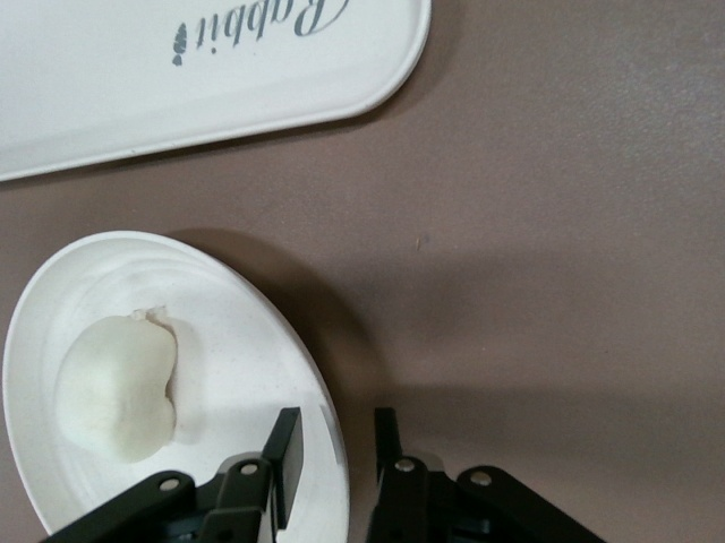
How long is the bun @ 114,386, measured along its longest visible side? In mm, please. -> about 62 mm
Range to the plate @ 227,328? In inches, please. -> about 7.7 in
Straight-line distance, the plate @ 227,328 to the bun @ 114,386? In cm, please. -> about 5.1 cm
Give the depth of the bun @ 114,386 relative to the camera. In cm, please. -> about 18.2 cm
